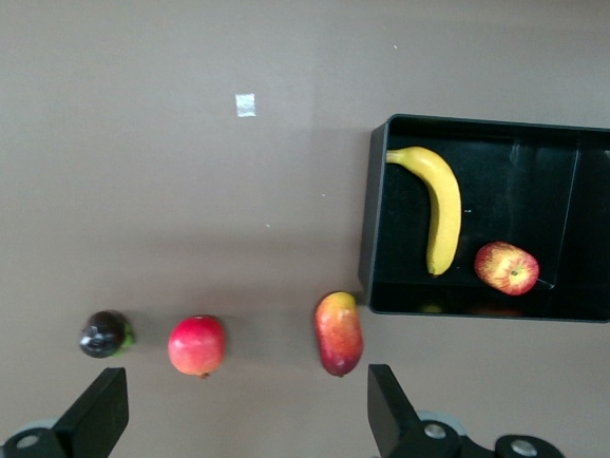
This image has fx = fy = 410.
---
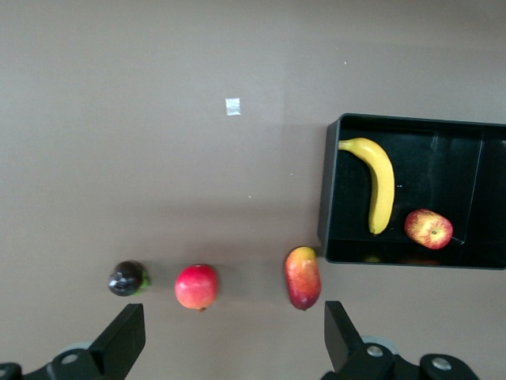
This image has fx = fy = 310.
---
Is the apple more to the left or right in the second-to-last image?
right

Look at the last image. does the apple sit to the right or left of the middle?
right

